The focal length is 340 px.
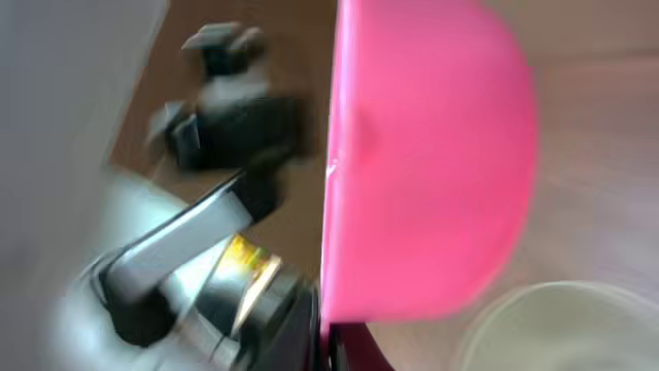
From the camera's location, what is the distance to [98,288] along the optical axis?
407 millimetres

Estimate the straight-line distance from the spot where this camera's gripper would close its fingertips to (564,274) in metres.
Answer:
0.372

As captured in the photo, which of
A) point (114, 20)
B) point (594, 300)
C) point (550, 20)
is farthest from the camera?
point (114, 20)

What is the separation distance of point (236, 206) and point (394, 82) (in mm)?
373

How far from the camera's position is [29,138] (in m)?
1.418

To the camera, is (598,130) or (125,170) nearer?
(598,130)

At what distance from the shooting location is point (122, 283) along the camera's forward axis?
0.416 m

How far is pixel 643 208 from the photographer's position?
322 millimetres

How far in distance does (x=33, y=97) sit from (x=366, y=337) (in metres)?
1.865

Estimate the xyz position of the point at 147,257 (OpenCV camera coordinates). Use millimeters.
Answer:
(-224, 91, 417)

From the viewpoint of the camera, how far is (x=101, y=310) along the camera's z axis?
0.412 m

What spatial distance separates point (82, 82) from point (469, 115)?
1737mm

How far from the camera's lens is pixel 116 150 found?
98.0 cm

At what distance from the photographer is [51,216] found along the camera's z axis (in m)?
1.468

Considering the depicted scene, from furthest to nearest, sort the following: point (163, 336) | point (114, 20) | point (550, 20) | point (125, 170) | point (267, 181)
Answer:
1. point (114, 20)
2. point (125, 170)
3. point (550, 20)
4. point (163, 336)
5. point (267, 181)

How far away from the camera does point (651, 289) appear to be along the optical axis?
0.284 metres

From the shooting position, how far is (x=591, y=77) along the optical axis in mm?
468

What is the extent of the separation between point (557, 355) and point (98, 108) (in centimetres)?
167.9

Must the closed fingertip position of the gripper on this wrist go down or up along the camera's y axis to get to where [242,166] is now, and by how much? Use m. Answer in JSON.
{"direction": "up", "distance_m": 0.053}

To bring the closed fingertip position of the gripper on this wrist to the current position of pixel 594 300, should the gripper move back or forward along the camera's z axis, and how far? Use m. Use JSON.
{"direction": "forward", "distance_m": 0.131}

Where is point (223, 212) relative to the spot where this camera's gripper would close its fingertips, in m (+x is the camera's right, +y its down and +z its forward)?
(-0.126, 0.000, 0.317)

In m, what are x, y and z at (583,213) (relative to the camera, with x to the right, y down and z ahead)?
(0.291, 0.033, 0.374)

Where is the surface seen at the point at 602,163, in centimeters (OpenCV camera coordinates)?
(32.2, -2.5, 38.4)

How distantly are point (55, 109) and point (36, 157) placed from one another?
225mm

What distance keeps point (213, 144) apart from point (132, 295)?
0.819ft

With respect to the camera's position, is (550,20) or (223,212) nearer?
(223,212)

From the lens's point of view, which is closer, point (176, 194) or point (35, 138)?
point (176, 194)
